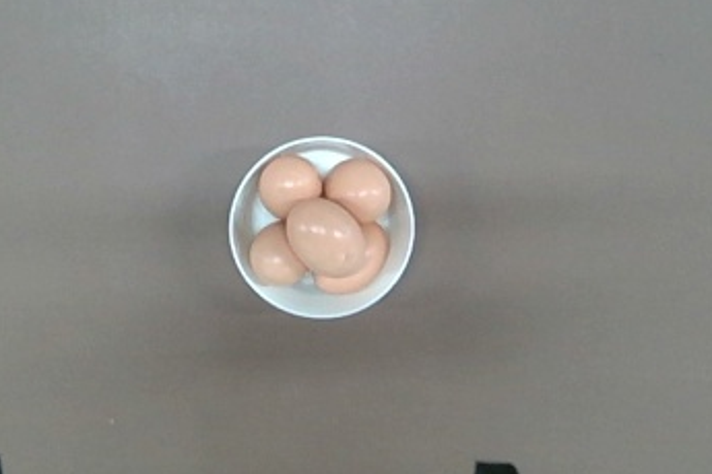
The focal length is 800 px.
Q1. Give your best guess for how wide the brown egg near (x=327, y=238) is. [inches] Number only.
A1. 1.8

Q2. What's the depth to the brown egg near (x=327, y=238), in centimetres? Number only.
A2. 48.2

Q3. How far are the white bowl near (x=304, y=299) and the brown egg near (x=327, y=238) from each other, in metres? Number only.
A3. 0.062

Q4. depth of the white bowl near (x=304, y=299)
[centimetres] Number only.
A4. 52.5

